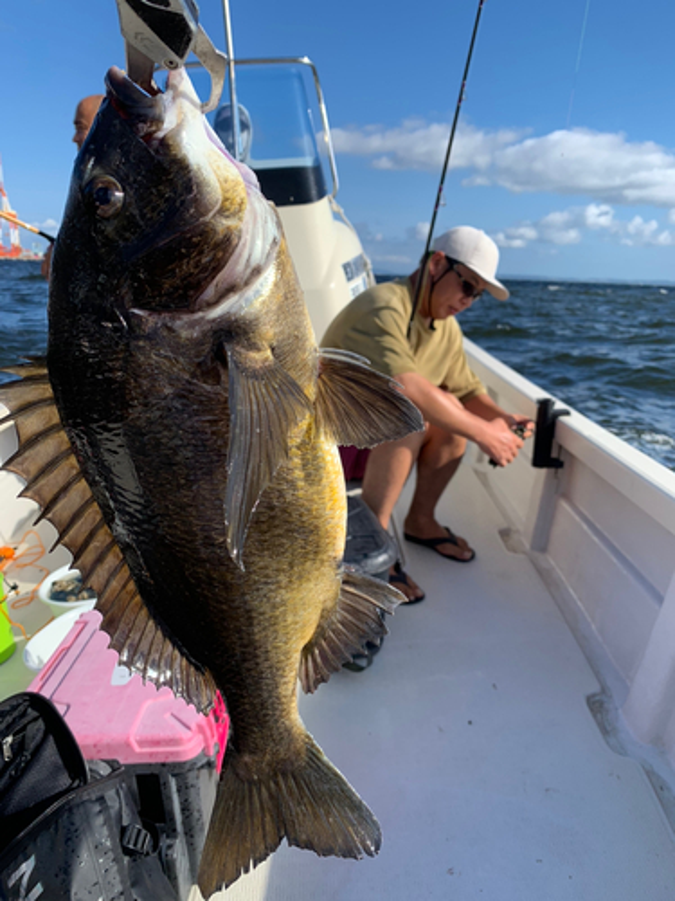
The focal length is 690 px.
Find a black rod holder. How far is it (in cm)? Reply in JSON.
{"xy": [546, 433], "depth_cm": 202.6}
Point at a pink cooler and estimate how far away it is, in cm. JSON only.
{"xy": [123, 705], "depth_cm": 111.2}
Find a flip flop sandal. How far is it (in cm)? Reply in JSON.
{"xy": [436, 545], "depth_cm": 210.0}
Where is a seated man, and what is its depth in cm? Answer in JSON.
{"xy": [431, 384], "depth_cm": 182.5}
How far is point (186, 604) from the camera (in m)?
0.94
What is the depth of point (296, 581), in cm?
96.6
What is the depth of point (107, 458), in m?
0.87
